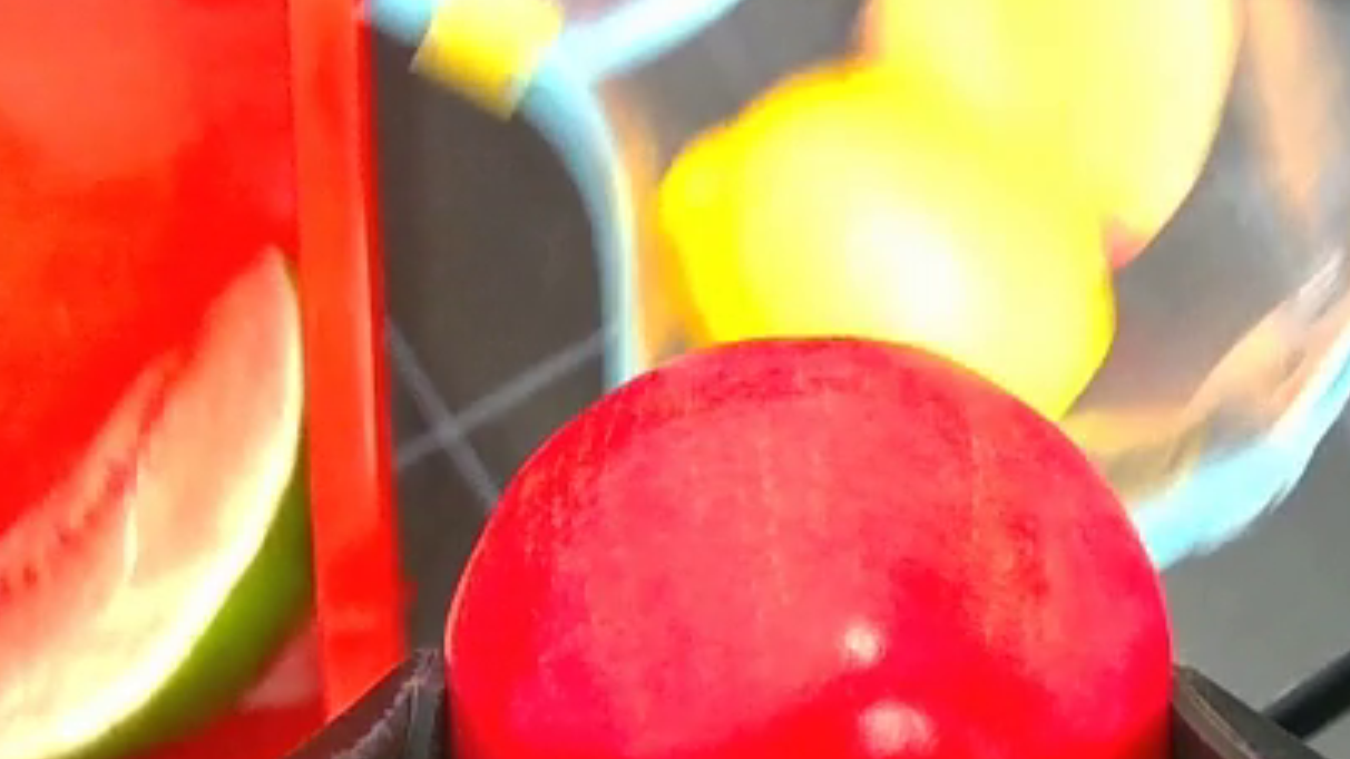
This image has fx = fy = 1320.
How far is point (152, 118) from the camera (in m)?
0.308
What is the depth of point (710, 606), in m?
0.110
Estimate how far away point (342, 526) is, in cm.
24.8
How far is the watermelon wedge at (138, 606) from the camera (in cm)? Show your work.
True span ≈ 6.2 cm
Opposite edges: (42, 503), (226, 701)
Span in pixels = √((226 − 42)² + (701 − 503)²) = 270 px
Depth = focal length × true span / span in pixels = 1320 × 6.2 / 270 = 30.3 cm
